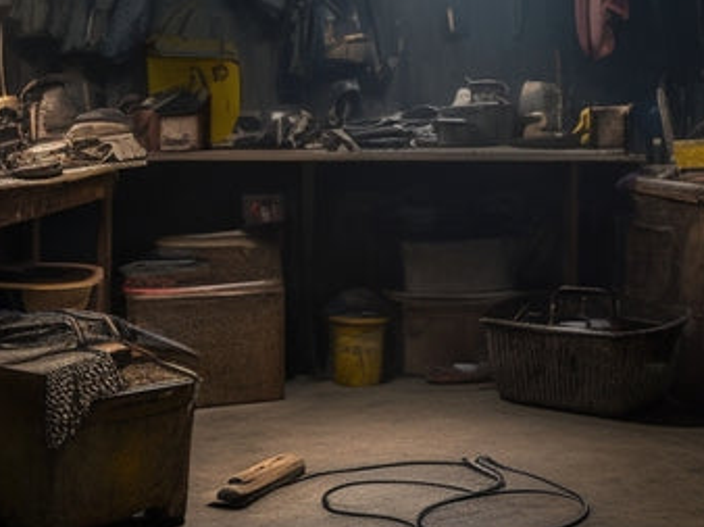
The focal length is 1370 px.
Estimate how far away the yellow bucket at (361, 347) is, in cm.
704.3
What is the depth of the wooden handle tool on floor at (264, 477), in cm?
504.7
